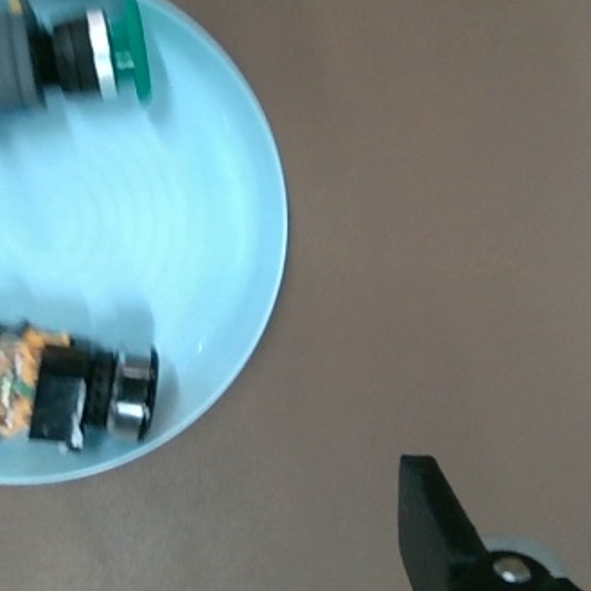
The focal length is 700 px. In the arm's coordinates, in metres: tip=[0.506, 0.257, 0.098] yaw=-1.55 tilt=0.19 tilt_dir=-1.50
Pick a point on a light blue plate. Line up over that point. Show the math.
Light blue plate: at (119, 221)
Spot straight below the gripper: (162, 348)
Offset right in the picture ≈ -0.015 m
Offset up in the picture ≈ 0.050 m
Picture right, in the arm's axes = (cos(yaw), sin(yaw)) = (cos(-1.55), sin(-1.55)) = (0.021, -1.000)
Picture up, in the arm's axes = (-sin(yaw), cos(yaw)) = (1.000, 0.021)
Move = offset right × picture right + offset up × picture up = -0.015 × (0.021, -1.000) + 0.050 × (1.000, 0.021) = (0.050, 0.016) m
Goal = tip + move = (0.506, 0.257) + (0.050, 0.016) = (0.556, 0.273) m
Length of the move = √(0.050² + 0.016²) = 0.052 m
Lined up to begin with (within 0.02 m)? 0.052 ≥ 0.02, so no
